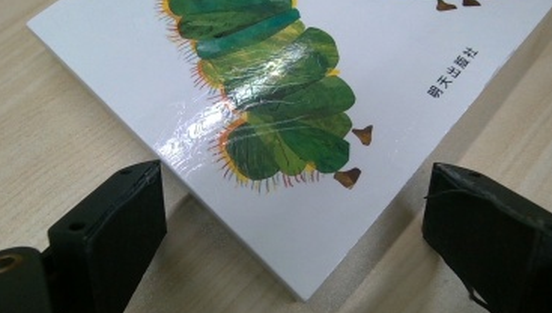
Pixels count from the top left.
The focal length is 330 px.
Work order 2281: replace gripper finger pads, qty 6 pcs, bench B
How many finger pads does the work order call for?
6 pcs
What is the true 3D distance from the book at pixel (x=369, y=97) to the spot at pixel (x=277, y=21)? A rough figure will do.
4 cm
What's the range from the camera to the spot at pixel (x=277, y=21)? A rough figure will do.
11 cm
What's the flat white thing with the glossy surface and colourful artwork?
It's a book, probably a children's picture book.
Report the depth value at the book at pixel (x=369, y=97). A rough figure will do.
9 cm
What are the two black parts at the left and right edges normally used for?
gripping and holding objects
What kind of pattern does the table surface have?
light wood grain
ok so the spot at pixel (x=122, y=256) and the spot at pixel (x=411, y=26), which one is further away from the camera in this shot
the spot at pixel (x=411, y=26)
